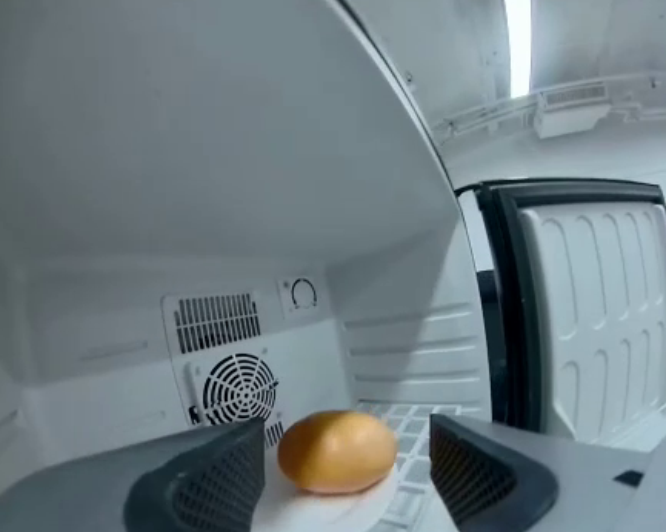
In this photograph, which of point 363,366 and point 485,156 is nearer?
point 363,366

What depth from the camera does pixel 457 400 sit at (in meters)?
0.236

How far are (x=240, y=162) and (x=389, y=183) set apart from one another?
0.321ft

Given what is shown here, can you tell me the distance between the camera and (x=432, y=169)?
0.492 feet

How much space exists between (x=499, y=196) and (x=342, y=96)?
0.236 metres

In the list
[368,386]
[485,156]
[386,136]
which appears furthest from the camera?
[485,156]

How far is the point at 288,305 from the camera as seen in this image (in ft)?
0.949

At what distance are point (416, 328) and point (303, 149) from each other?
0.245m

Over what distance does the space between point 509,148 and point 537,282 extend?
369.0 cm

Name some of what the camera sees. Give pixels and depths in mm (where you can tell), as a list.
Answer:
- small white plate (314, 522)
- bun (339, 449)
- fan grille (236, 391): 192 mm

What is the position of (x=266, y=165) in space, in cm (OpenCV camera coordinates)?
(-3.2, -5.0, 11.1)

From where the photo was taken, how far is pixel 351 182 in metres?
0.145

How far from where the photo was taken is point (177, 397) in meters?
0.157

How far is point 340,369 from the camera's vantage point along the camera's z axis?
328mm

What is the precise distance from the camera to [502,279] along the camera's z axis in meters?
0.226

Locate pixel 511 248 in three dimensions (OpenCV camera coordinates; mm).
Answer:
(195, -25, 218)

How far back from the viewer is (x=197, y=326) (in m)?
0.194

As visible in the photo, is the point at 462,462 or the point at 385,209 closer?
the point at 462,462
